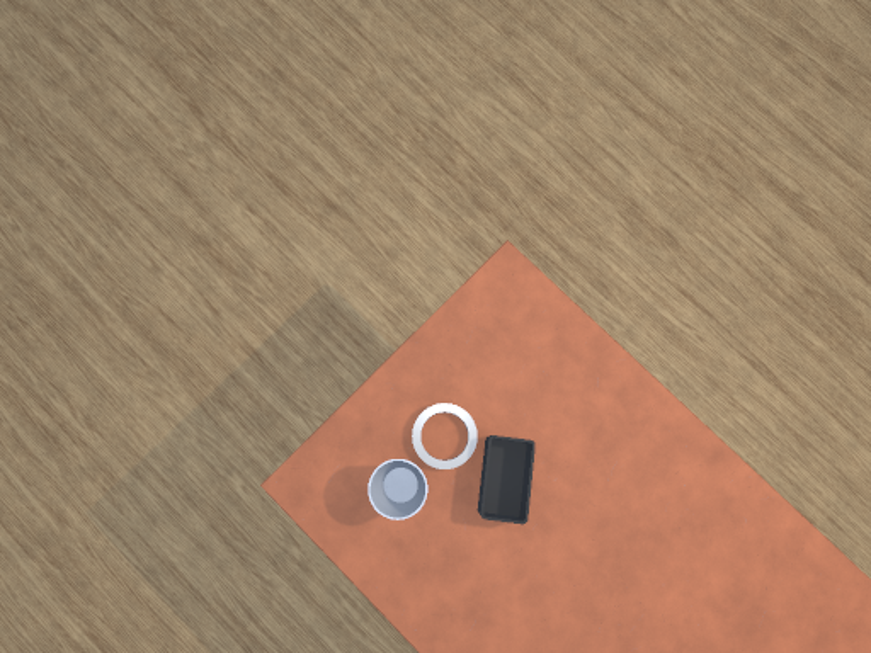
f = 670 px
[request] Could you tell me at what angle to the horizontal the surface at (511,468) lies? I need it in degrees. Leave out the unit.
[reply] 0
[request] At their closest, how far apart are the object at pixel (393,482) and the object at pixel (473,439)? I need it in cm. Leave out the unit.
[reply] 1.9
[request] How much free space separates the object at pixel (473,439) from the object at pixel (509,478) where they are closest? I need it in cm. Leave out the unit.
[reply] 1.4
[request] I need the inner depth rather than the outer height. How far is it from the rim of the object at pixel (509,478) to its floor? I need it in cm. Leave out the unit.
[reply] 6.2
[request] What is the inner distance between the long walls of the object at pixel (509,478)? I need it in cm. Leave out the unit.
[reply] 6.2
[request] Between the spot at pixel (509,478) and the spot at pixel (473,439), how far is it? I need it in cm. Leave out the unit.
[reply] 8.6
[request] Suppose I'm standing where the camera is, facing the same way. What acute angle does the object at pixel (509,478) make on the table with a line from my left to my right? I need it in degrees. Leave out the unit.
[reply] 83
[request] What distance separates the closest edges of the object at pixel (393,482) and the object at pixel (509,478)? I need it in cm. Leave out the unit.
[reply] 8.6
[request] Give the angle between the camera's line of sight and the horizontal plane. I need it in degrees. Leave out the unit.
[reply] 80
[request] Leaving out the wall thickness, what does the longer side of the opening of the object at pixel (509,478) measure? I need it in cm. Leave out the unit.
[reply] 11.6
